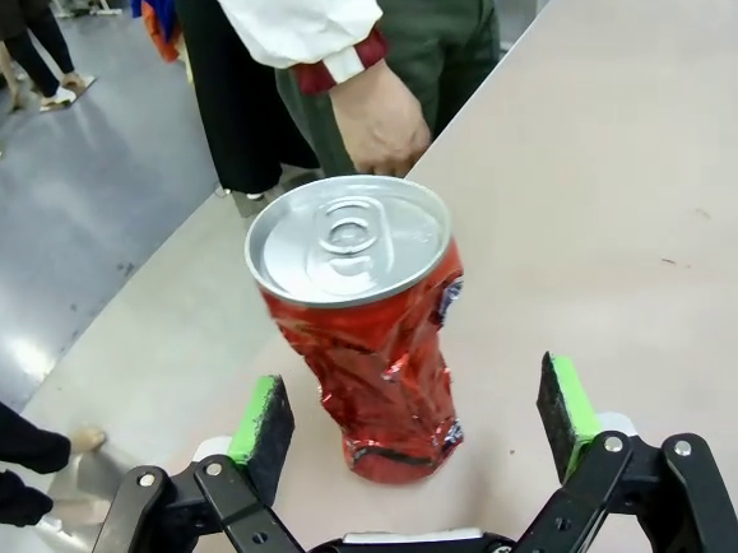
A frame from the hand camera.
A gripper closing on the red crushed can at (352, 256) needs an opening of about 0.045 metres.
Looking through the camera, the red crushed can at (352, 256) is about 0.106 metres away.
